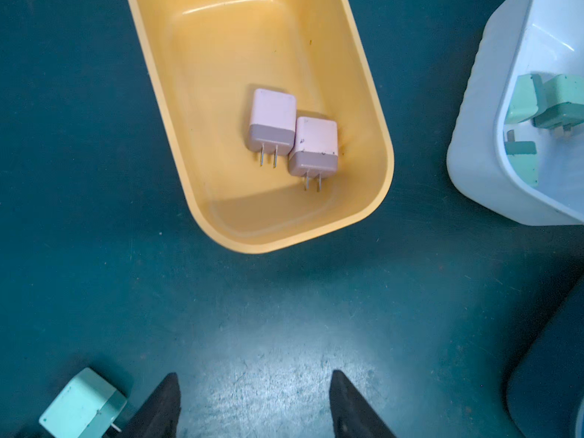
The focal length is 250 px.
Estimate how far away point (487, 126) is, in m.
0.218
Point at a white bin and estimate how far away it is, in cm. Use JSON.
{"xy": [474, 154], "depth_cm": 22.9}
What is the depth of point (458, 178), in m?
0.255
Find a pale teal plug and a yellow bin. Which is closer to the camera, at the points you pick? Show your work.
Pale teal plug: at (82, 405), depth ~ 19.4 cm
Yellow bin: at (211, 61), depth ~ 24.2 cm
Depths: 19.4 < 24.2
Closer to the camera: pale teal plug
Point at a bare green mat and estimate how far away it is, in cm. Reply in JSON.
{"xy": [19, 224], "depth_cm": 21.8}
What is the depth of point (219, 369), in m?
0.232
